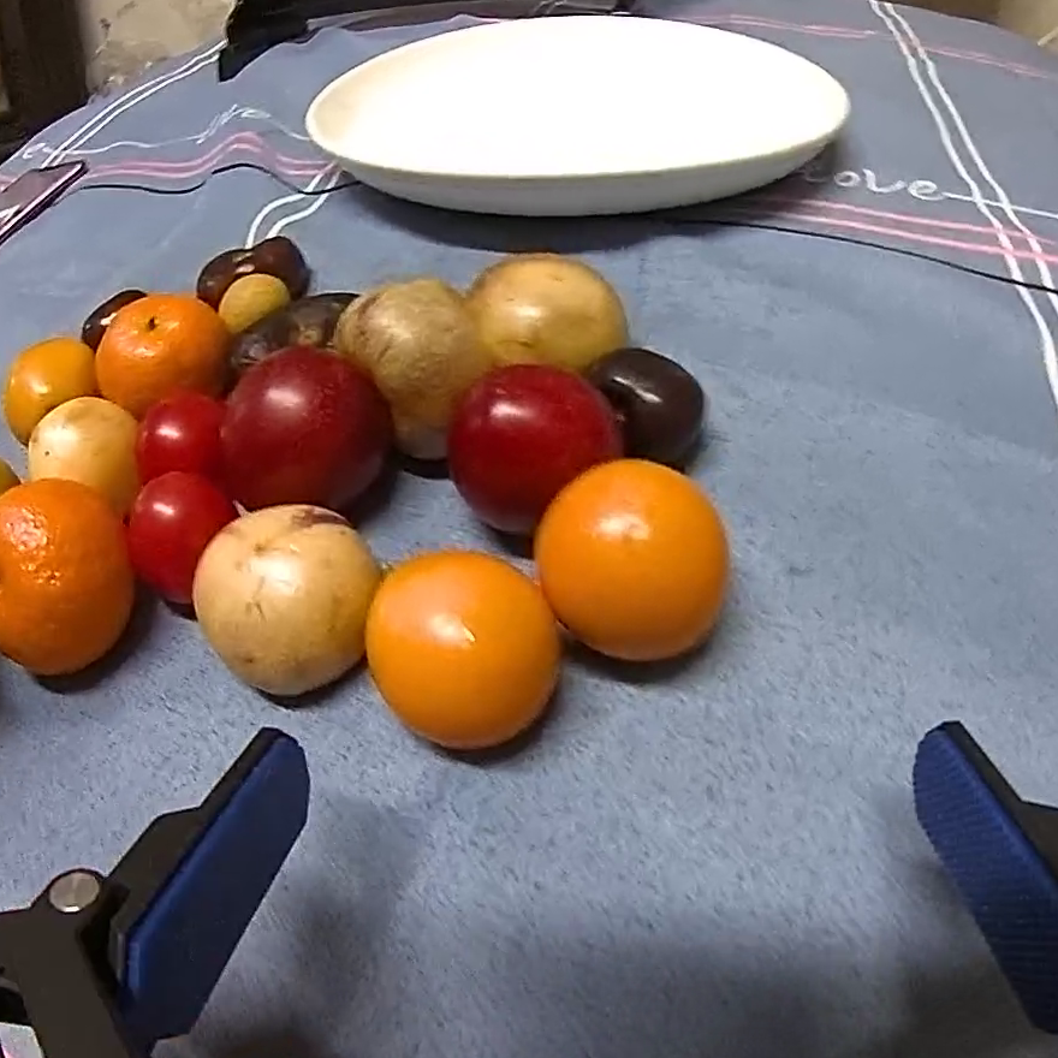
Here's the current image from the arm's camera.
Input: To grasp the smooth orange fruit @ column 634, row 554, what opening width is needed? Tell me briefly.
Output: Just about 35 mm.
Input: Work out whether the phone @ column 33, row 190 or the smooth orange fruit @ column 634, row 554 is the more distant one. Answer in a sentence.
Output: My answer is the phone.
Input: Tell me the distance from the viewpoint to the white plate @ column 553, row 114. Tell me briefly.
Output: Roughly 332 mm from the viewpoint.
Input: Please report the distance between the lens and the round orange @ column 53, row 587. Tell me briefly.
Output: About 124 mm.
